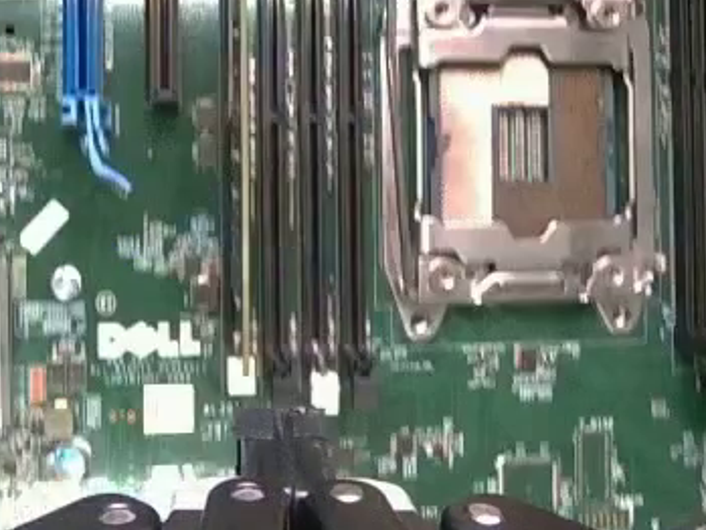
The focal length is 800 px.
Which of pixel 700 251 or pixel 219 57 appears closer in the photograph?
pixel 219 57

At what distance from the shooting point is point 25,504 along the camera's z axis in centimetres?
20.0

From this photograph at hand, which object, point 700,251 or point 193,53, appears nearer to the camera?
point 193,53

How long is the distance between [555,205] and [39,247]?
0.14m

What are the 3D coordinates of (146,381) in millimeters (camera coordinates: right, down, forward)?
(-54, 30, 205)

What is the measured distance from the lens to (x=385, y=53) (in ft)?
0.70

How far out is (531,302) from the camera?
0.23 m

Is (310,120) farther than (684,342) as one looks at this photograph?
No

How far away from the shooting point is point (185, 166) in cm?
20.4

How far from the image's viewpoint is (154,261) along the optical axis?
203 millimetres

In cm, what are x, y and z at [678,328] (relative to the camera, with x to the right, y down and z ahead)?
(8.8, 1.7, 23.4)

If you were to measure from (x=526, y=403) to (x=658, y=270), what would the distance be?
0.167ft

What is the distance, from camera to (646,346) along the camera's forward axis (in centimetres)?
23.5

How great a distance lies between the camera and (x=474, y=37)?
0.21 m

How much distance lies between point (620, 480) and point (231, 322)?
0.381 ft

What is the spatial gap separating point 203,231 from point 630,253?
115 millimetres

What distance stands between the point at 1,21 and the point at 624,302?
0.18 meters

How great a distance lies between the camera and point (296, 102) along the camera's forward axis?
207 mm

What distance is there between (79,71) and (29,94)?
1.7 centimetres

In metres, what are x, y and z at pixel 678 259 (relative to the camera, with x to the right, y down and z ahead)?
(0.088, -0.002, 0.233)

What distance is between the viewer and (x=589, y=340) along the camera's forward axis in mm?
231
